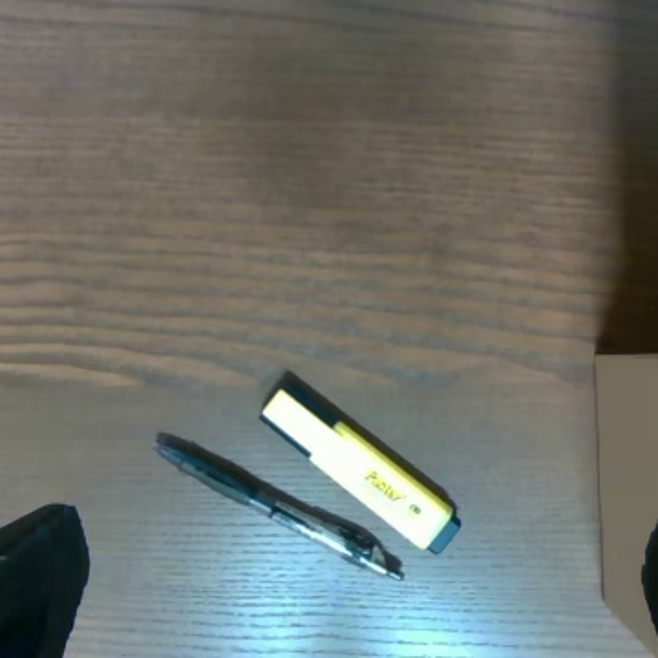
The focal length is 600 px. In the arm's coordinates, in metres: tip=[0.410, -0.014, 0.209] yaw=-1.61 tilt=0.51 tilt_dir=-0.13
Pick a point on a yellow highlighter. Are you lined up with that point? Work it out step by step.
Yellow highlighter: pixel (302, 413)
Spot straight below the gripper: (339, 417)
Gap right in the image ~ -0.019 m
Gap up in the image ~ 0.002 m
Image right, in the arm's axes = (cos(yaw), sin(yaw)) = (cos(-1.61), sin(-1.61)) = (-0.039, -0.999)
Image up, in the arm's axes = (-sin(yaw), cos(yaw)) = (0.999, -0.039)
Move = gap right * image right + gap up * image up = -0.019 * (-0.039, -0.999) + 0.002 * (0.999, -0.039) = (0.003, 0.019) m
Goal = tip + move = (0.410, -0.014) + (0.003, 0.019) = (0.413, 0.005) m
Distance to move = sqrt(0.003**2 + 0.019**2) = 0.019 m
Lined up (within 0.02 m)? 0.019 < 0.02, so yes
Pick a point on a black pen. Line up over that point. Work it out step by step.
Black pen: pixel (309, 521)
Spot straight below the gripper: (339, 417)
Gap right in the image ~ -0.015 m
Gap up in the image ~ -0.054 m
Image right, in the arm's axes = (cos(yaw), sin(yaw)) = (cos(-1.61), sin(-1.61)) = (-0.039, -0.999)
Image up, in the arm's axes = (-sin(yaw), cos(yaw)) = (0.999, -0.039)
Move = gap right * image right + gap up * image up = -0.015 * (-0.039, -0.999) + (-0.054) * (0.999, -0.039) = (-0.053, 0.017) m
Goal = tip + move = (0.410, -0.014) + (-0.053, 0.017) = (0.357, 0.003) m
Distance to move = sqrt((-0.053)**2 + 0.017**2) = 0.056 m
Lined up before moving (within 0.02 m)? 0.056 >= 0.02, so no
